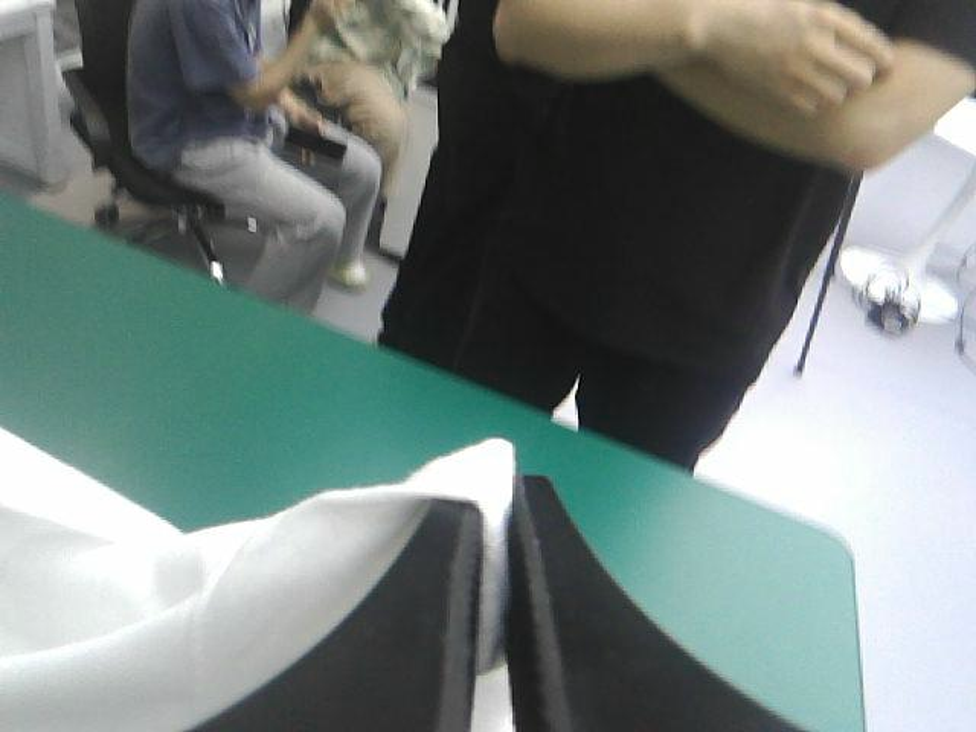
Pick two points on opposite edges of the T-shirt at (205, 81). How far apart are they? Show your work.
Physical size ≈ 27.1 cm
Edges: (126, 87), (253, 78)
Size in pixels = √((253 - 126)² + (87 - 78)²) = 127 px
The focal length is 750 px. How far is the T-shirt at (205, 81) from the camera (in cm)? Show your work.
Distance = focal length × physical size / size in pixels = 750 × 27.1 / 127 = 160.0 cm
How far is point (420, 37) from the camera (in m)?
2.065
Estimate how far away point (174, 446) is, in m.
0.693
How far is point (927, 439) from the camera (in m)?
2.123
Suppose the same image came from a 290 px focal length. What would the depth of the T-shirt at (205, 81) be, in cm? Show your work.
Distance = focal length × physical size / size in pixels = 290 × 27.1 / 127 = 61.9 cm
